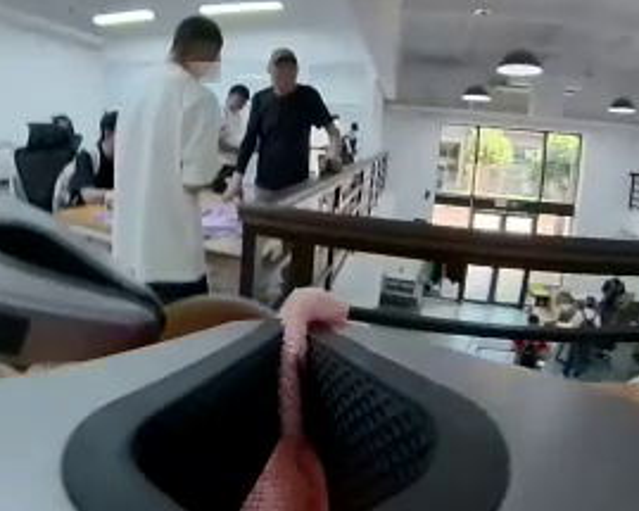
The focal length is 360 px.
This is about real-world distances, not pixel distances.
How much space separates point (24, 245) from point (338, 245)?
30.97 inches

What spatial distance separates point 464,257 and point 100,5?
7443 millimetres

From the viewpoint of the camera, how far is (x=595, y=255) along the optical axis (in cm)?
77.8

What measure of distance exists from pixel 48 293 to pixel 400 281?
885.2cm

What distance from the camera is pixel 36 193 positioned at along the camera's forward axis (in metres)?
1.84

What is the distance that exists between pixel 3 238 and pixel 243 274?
872mm

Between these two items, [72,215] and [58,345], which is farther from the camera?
[72,215]

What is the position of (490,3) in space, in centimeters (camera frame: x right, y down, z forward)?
(276.3, -366.6, 433.0)

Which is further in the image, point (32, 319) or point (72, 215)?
point (72, 215)

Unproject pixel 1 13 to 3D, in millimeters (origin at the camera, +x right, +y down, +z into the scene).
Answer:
(-5044, -3379, 3491)

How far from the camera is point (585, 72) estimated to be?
551.1 cm

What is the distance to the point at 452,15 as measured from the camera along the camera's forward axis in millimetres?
4747

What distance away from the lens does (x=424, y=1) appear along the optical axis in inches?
178.93

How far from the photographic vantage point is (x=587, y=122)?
5.94 metres

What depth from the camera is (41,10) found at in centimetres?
400.4

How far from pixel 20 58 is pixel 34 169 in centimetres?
487.1

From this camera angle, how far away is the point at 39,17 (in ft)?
13.20

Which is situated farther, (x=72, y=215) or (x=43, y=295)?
(x=72, y=215)

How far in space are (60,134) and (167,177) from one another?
5.754 ft

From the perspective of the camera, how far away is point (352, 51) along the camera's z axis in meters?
5.05

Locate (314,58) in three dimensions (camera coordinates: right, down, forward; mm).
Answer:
(-49, -3138, 5174)
